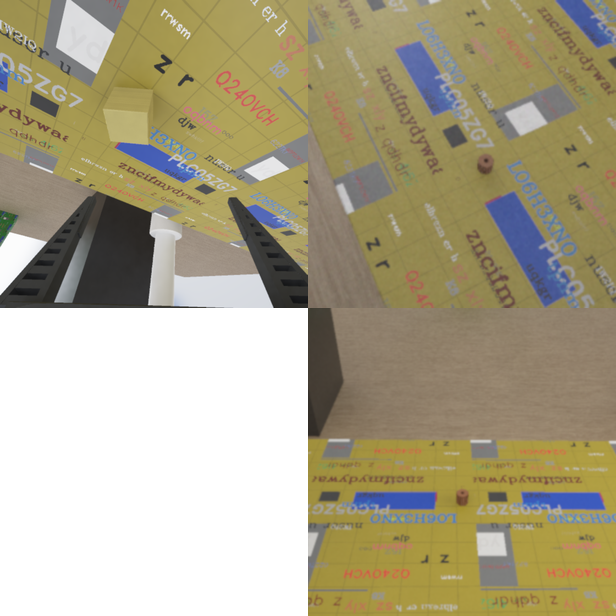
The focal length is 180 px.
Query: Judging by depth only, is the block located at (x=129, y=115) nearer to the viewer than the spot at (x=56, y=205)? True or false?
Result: True.
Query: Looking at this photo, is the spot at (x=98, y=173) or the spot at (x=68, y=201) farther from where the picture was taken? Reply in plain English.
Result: Of the spot at (x=98, y=173) and the spot at (x=68, y=201), the one farther from the camera is the spot at (x=68, y=201).
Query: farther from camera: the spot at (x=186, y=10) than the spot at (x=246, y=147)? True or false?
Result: False.
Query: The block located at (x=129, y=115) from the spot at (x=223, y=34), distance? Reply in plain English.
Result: distance from the block located at (x=129, y=115) to the spot at (x=223, y=34) is roughly 10 centimeters
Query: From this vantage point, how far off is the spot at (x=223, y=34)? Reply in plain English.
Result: The range from the camera to the spot at (x=223, y=34) is 15 centimeters.
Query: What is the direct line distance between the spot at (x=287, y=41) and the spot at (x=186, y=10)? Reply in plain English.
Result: As the crow flies, the spot at (x=287, y=41) to the spot at (x=186, y=10) is 9 centimeters.
